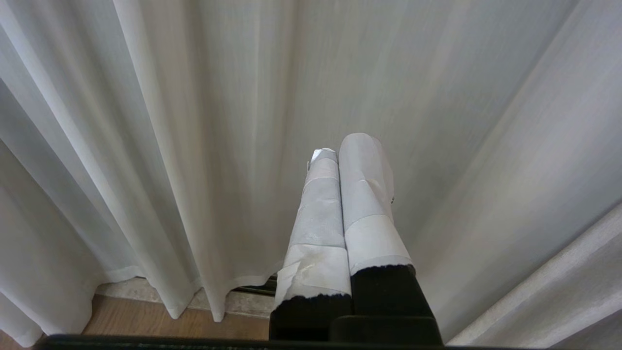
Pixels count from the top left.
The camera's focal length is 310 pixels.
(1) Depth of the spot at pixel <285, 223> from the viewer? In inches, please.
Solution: Around 31.0 inches
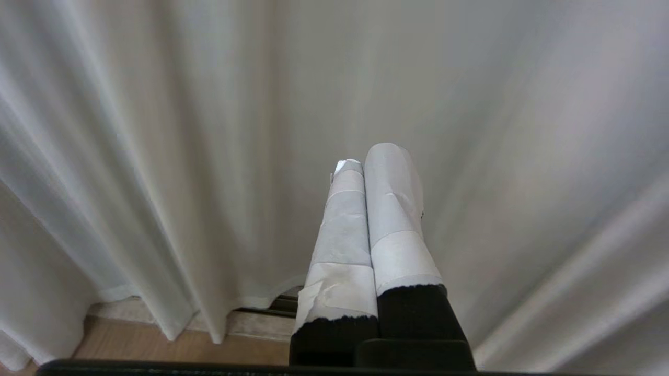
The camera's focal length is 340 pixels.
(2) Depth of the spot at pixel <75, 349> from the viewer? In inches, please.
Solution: Around 36.0 inches
